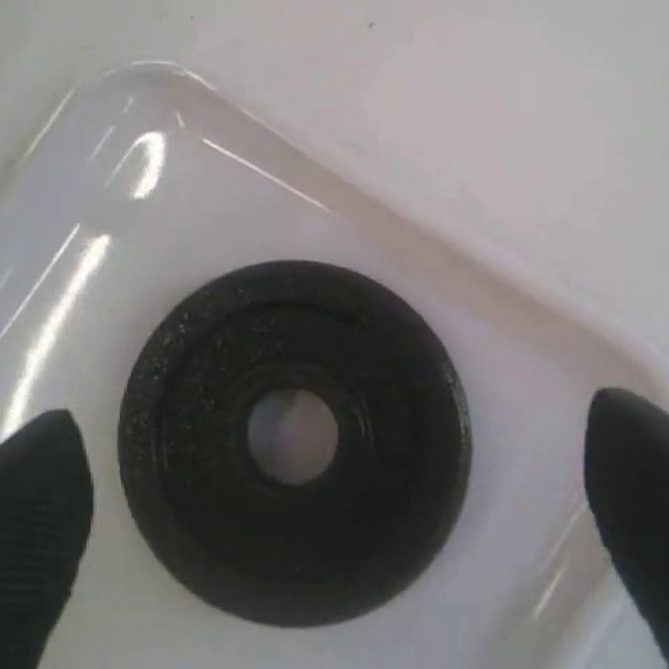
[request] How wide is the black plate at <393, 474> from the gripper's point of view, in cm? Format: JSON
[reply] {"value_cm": 9.2}
